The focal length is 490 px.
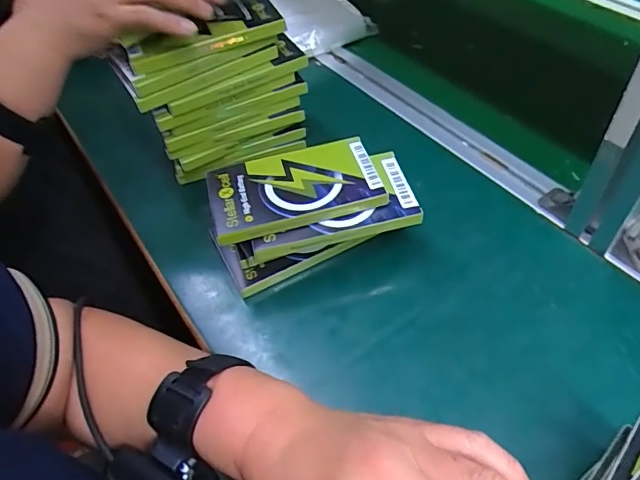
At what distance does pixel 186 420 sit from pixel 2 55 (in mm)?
309

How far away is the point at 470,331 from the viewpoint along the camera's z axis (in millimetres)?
362

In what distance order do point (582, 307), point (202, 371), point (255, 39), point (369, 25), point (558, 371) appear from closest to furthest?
point (202, 371) < point (558, 371) < point (582, 307) < point (255, 39) < point (369, 25)

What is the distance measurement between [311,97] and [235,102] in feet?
0.53

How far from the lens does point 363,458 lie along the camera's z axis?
0.714 ft

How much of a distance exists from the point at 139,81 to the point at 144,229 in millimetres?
159

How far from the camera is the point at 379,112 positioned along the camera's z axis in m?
0.54

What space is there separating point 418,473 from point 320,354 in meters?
0.17

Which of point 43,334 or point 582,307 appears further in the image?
point 582,307

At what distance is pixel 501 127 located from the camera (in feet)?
1.76

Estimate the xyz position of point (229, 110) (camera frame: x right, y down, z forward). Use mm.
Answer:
(-83, -119, 452)

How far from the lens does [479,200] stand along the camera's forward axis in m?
0.45

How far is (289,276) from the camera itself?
0.41 m

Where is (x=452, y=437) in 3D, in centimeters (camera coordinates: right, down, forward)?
(6.3, 9.4, 23.3)

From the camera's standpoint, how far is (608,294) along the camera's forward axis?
37.7 cm

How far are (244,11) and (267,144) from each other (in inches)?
4.86

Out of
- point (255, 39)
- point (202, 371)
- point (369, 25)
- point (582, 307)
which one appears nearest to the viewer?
point (202, 371)

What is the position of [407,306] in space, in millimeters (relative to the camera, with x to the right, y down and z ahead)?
(69, 52, 383)

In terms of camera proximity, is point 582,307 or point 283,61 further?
point 283,61

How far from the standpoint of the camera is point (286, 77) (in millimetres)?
456

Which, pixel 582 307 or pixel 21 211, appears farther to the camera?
pixel 21 211

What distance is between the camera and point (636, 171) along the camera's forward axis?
1.104ft

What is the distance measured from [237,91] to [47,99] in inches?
6.13
